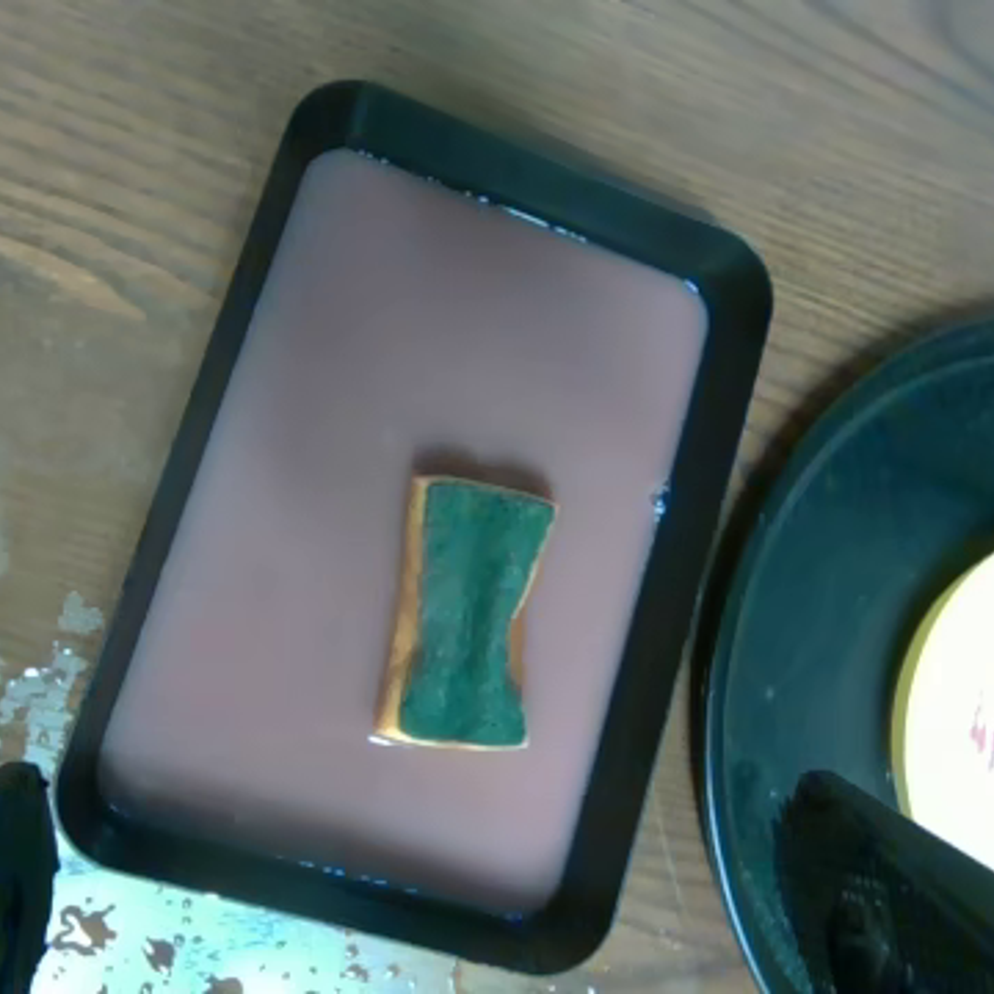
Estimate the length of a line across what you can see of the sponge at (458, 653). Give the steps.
Actual size ≈ 9.4 cm
Opposite edges: (447, 747), (480, 481)
Apparent size = √((480 - 447)² + (747 - 481)²) = 268 px
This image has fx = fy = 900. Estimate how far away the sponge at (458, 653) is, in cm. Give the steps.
Depth = focal length · actual size / apparent size = 900 · 9.4 / 268 = 31.6 cm
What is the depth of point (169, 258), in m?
0.33
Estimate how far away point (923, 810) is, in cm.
35.6
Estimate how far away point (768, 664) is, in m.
0.35
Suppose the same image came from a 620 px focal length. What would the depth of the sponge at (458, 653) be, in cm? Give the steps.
Depth = focal length · actual size / apparent size = 620 · 9.4 / 268 = 21.7 cm
